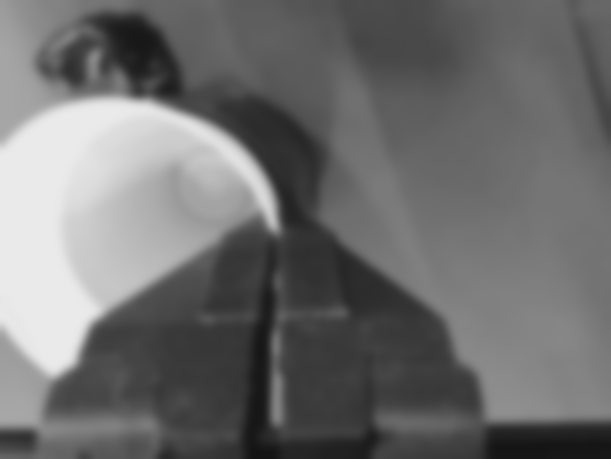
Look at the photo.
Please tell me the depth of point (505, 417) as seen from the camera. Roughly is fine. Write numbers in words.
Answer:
two hundred fifty-nine millimetres
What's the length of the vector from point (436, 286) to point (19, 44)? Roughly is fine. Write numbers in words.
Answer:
one hundred eighty-four millimetres
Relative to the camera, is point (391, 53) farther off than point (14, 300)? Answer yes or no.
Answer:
yes
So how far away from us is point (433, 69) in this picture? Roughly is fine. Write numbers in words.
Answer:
two hundred twenty-four millimetres
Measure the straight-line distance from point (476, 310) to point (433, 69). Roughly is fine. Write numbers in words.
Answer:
ninety-five millimetres
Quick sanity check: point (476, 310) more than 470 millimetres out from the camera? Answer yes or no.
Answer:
no
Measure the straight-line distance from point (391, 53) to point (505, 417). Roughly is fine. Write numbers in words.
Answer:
one hundred fifty-five millimetres
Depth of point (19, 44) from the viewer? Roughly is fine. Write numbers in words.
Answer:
two hundred thirty-one millimetres
